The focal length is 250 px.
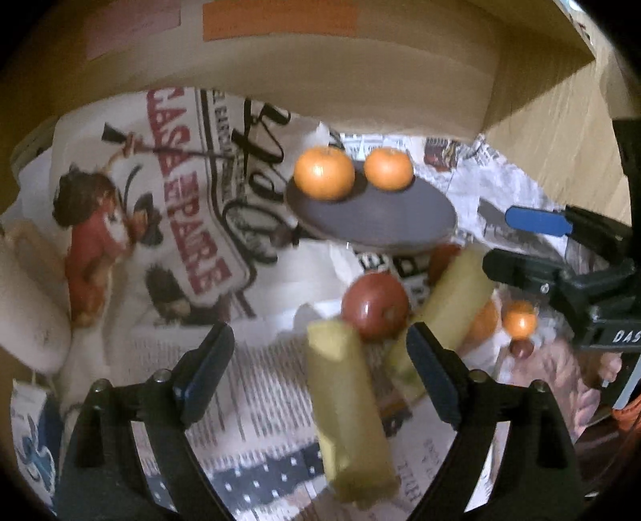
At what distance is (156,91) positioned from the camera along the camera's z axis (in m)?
0.148

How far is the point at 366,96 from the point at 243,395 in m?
0.405

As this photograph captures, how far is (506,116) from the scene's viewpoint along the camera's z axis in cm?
31.9

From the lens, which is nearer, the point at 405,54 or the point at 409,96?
the point at 405,54

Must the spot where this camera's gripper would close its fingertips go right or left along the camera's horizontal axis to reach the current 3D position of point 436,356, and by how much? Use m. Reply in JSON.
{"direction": "right", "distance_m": 0.045}

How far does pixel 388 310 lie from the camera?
0.150 metres

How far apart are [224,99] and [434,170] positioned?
0.340 meters

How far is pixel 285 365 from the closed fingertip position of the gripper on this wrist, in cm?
4.9

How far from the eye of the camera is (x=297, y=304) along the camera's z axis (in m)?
0.190

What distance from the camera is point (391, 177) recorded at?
27.7 cm

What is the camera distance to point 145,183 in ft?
0.638

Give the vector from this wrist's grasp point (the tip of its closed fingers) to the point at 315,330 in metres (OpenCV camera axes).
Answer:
(-0.003, 0.009, 0.014)

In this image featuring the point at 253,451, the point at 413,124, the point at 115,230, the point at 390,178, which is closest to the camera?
the point at 253,451

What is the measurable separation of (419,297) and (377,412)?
0.375 ft

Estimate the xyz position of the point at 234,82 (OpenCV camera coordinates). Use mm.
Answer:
(-115, -236, 253)

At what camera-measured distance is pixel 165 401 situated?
0.055 meters

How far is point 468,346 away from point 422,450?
91 millimetres

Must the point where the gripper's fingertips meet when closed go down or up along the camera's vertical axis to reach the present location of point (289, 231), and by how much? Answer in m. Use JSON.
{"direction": "up", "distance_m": 0.059}

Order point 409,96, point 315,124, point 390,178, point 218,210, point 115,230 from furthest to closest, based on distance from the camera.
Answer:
point 409,96
point 315,124
point 390,178
point 218,210
point 115,230

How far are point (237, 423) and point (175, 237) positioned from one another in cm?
19.2

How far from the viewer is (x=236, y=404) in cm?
12.7

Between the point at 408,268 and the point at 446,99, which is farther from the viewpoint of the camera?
the point at 446,99

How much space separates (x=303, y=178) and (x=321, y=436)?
22.5cm

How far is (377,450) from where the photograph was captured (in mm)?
93

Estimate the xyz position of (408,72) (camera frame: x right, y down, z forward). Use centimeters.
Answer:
(14.1, -30.0, 29.4)

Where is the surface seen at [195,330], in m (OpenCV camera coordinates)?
(-0.094, 0.054, 0.162)

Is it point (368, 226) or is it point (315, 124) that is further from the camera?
point (315, 124)
